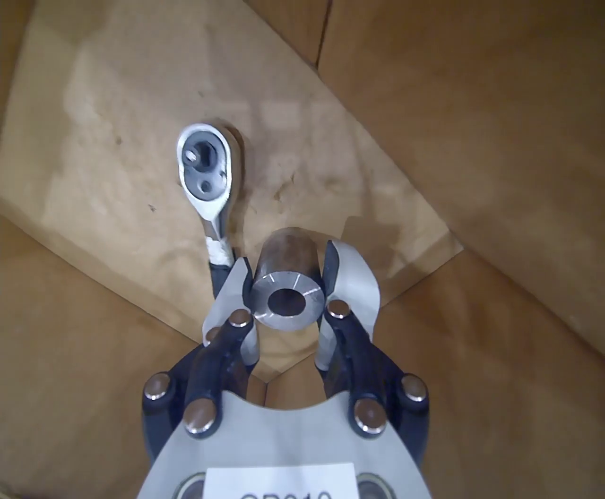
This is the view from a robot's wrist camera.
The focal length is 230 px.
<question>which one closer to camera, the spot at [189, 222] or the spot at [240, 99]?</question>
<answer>The spot at [240, 99], by the look of it.</answer>
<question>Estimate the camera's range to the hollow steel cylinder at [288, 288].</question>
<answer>Close to 4.1 inches.</answer>
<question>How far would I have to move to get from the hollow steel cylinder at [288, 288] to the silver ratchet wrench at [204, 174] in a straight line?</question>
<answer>~2.9 inches</answer>
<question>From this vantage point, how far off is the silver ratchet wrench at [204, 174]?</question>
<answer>It's 4.7 inches away.</answer>
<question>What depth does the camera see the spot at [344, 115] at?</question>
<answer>The spot at [344, 115] sits about 4.8 inches away.</answer>
